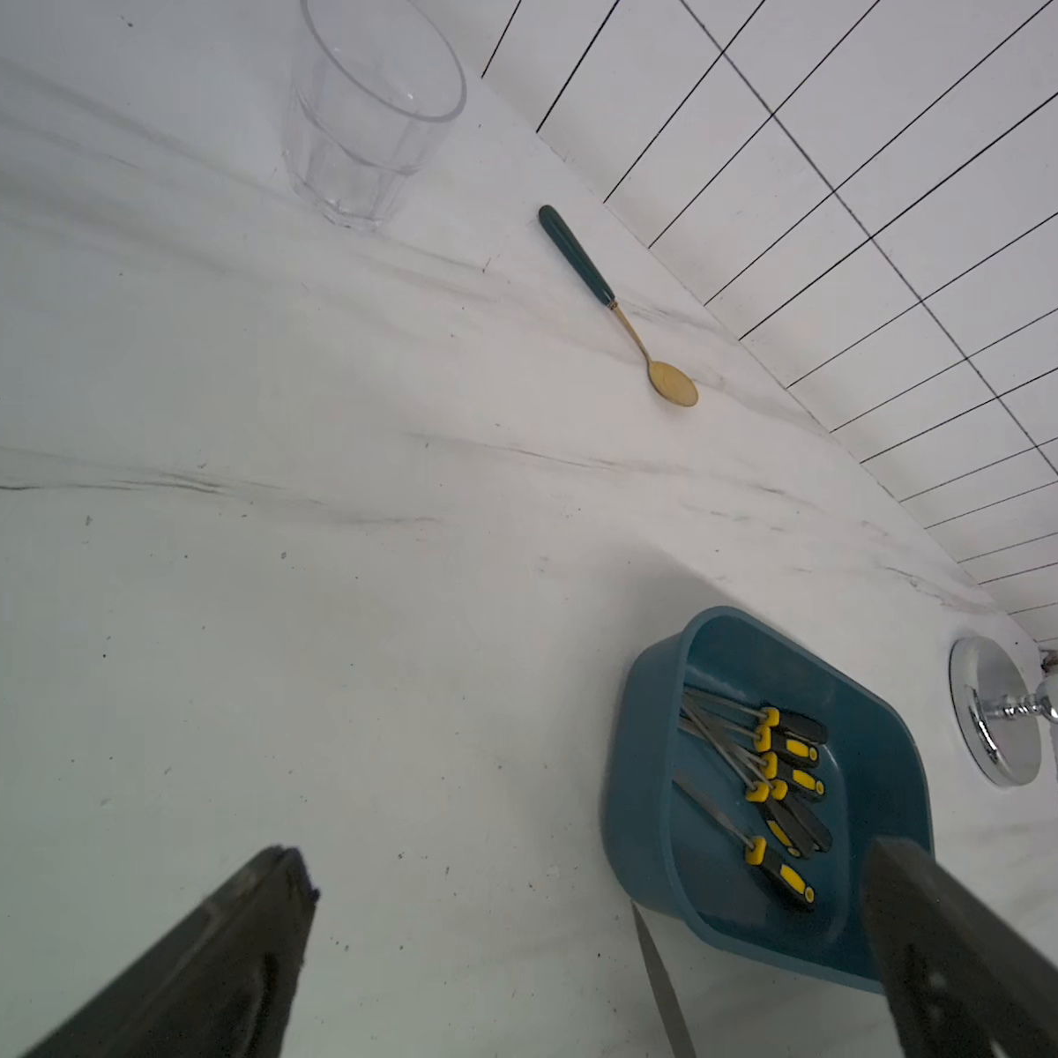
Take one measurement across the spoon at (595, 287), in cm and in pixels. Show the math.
Actual size ≈ 18.6 cm
Opposite edges: (538, 215), (690, 406)
Size in the image = √((690 - 538)² + (406 - 215)²) = 244 px
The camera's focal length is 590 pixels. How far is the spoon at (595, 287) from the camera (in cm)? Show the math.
Distance from the camera = focal length · actual size / size in the image = 590 · 18.6 / 244 = 45.0 cm
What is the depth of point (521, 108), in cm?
50.9
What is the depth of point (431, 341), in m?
0.368
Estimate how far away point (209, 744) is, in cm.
24.0
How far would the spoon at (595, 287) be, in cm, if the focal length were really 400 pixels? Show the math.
Distance from the camera = focal length · actual size / size in the image = 400 · 18.6 / 244 = 30.5 cm
